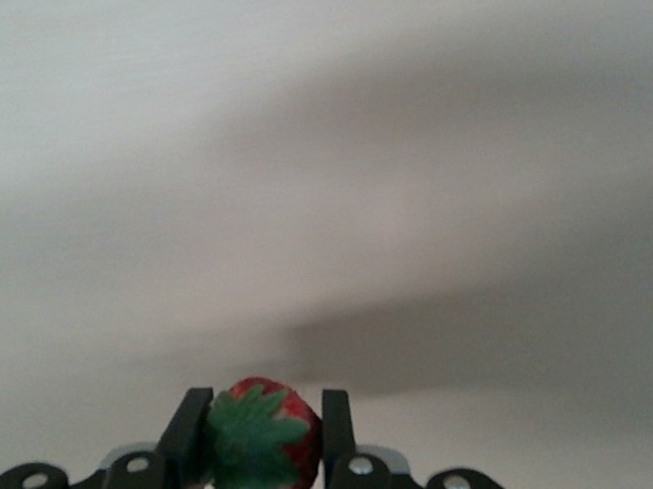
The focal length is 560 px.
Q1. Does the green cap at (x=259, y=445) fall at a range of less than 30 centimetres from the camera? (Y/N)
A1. Y

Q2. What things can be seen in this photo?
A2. A strawberry, black gripper jaws and a plain pale surface

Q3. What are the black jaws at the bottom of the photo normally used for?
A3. They are used for gripping and holding objects.

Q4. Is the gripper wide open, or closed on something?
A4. Closed on something

